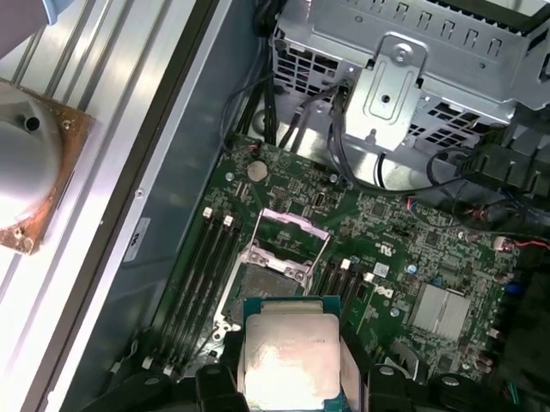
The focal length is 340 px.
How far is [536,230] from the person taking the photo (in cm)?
31.2

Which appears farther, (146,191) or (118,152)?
(118,152)

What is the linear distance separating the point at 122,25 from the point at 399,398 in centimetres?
42.5

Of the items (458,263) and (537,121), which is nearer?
(537,121)

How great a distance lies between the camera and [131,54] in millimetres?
366

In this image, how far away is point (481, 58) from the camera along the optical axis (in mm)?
256

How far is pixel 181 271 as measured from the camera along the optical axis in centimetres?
32.7

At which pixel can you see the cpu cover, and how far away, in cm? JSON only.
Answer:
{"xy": [273, 215], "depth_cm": 28.1}

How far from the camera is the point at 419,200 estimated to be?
0.340 meters

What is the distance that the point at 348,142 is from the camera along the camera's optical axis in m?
0.350

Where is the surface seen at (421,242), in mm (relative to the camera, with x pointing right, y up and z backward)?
(143, -32, -328)

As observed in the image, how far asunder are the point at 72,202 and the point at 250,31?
0.249 metres

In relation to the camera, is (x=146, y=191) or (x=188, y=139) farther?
(x=188, y=139)

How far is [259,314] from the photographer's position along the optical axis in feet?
0.502

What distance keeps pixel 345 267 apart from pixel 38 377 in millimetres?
233

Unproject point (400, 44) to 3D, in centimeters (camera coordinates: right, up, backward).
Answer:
(9.6, 12.6, -25.7)

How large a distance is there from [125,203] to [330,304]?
0.118 m

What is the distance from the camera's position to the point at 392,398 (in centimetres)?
9.3
